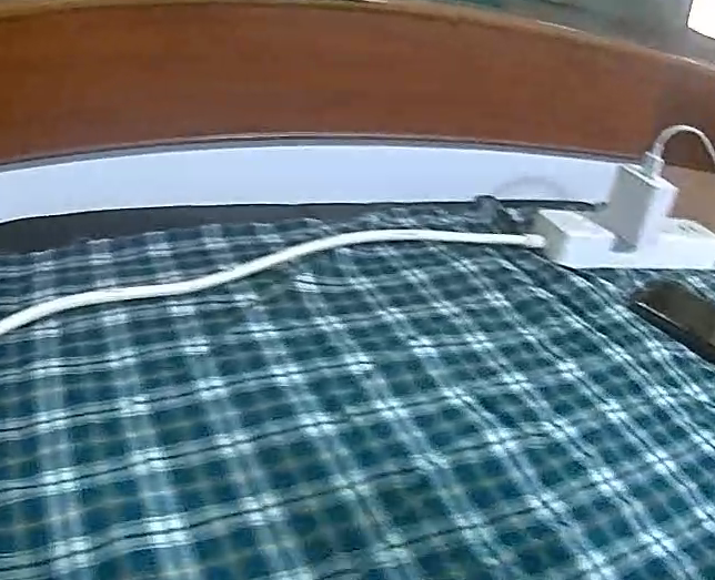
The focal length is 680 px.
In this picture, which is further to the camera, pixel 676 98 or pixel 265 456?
pixel 676 98

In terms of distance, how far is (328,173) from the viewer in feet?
1.716

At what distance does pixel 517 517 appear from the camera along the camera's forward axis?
0.852 feet

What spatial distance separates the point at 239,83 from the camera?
1.508ft

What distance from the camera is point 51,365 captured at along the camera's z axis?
1.016 feet

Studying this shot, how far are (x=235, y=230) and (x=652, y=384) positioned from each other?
0.285 m

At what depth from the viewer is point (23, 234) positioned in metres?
0.425

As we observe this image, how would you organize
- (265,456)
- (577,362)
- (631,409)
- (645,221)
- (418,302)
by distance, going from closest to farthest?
(265,456) → (631,409) → (577,362) → (418,302) → (645,221)

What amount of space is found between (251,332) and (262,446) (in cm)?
8.6

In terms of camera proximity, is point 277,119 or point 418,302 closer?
point 418,302

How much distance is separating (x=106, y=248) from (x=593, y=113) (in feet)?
1.380

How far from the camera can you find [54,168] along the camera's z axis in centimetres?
43.6

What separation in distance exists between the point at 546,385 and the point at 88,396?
229 mm

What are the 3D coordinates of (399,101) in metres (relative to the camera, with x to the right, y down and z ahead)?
(0.030, -0.146, 0.512)

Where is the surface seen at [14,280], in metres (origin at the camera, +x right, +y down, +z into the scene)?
(-0.207, -0.016, 0.381)

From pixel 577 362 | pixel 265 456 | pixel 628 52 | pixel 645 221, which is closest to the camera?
pixel 265 456

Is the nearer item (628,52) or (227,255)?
(227,255)

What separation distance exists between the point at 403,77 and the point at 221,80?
135mm

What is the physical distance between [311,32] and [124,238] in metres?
0.190

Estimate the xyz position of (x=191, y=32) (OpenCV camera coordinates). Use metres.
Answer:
(-0.109, -0.177, 0.428)

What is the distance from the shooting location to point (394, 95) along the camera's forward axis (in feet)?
1.665

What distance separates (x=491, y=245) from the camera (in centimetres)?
49.7

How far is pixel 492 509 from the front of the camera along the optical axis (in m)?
0.261
